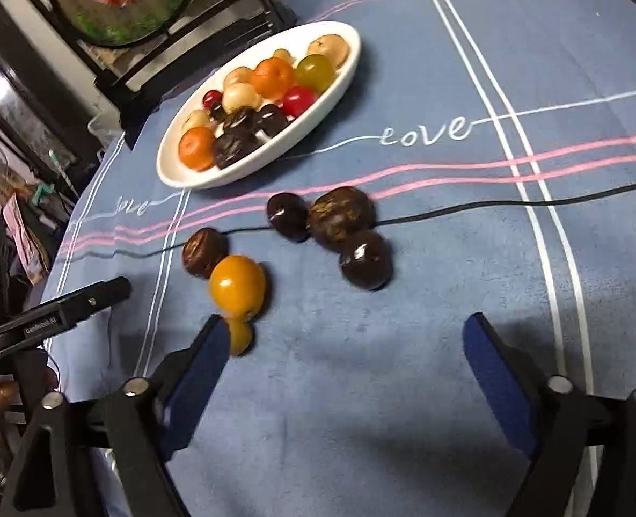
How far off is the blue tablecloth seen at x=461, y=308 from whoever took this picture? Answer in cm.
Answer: Approximately 15.3 cm.
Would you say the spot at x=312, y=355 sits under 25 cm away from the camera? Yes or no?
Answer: Yes.
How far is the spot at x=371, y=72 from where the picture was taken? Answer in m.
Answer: Approximately 0.269 m.
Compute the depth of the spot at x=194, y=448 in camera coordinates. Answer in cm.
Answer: Approximately 19.0 cm.
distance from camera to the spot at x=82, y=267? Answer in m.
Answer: Approximately 0.392 m.
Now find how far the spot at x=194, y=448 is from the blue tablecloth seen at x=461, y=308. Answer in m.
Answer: Approximately 0.194 m.
